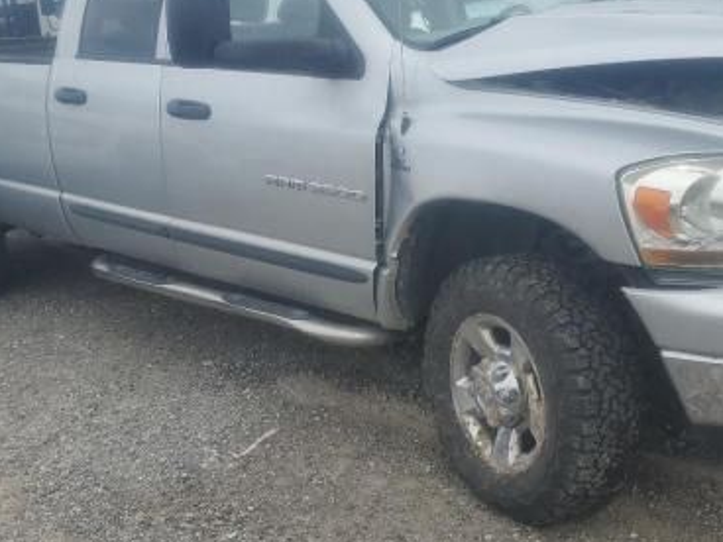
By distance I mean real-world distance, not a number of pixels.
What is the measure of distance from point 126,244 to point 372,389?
3.93ft

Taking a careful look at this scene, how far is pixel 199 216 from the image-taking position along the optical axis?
388cm

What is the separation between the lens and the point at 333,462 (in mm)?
3498

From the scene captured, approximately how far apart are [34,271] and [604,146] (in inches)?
166

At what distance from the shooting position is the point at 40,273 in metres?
5.97

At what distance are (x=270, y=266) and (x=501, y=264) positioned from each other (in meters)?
1.05

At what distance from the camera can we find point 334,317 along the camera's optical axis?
372 centimetres

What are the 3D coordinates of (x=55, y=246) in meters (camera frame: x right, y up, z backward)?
(-1.92, 0.16, -6.63)

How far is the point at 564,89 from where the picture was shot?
115 inches

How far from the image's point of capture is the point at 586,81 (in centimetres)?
291

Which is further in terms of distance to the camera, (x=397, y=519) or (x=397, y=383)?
(x=397, y=383)

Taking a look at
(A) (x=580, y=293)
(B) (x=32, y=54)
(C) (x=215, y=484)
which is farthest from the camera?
(B) (x=32, y=54)

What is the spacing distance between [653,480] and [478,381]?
0.69 metres

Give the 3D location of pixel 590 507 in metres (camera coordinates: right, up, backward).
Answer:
(0.63, -0.65, -2.87)

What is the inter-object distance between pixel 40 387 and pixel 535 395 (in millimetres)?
2312

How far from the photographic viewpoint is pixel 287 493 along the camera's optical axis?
3.32 metres

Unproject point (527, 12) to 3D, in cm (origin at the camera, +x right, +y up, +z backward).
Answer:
(58, 90, -361)

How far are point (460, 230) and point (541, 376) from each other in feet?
2.10

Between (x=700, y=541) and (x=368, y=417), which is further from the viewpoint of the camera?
(x=368, y=417)

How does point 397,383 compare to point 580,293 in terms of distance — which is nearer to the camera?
point 580,293

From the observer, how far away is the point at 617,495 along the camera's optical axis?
9.82 ft

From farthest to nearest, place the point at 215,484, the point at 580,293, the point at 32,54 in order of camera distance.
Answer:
1. the point at 32,54
2. the point at 215,484
3. the point at 580,293

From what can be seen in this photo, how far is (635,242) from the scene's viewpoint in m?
2.54
